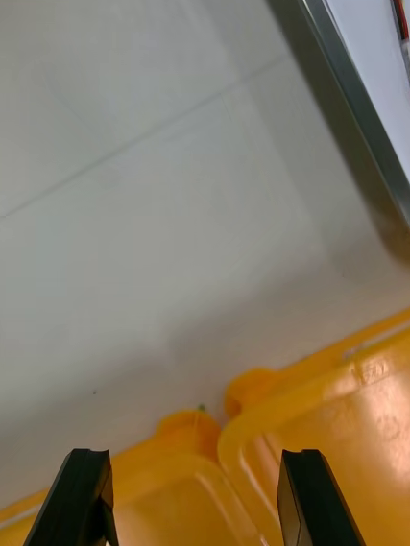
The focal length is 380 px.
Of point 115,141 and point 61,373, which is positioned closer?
point 115,141

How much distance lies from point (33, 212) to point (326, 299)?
21.3 centimetres

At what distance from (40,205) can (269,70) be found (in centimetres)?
17.5

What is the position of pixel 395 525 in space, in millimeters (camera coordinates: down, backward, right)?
(199, -296, 150)

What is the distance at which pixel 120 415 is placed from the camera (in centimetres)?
28.1

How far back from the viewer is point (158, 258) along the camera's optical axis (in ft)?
0.85

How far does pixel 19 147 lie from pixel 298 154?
18.6cm

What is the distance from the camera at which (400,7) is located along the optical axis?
0.24 metres

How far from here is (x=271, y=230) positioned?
0.855 feet

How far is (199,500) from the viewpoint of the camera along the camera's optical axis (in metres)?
0.29

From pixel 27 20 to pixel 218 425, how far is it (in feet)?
1.00

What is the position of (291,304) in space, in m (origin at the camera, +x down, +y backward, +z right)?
(0.022, -0.269, 0.061)

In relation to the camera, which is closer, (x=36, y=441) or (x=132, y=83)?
(x=132, y=83)

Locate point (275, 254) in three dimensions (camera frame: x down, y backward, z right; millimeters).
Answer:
(-13, -263, 48)

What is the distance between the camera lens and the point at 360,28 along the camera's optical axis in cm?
23.9

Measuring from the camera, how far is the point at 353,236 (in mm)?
261

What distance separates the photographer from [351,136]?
251mm

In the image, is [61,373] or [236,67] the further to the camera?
[61,373]

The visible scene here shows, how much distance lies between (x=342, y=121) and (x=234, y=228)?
99 millimetres

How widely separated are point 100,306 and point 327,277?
16.1cm

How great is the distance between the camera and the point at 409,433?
28.4 cm
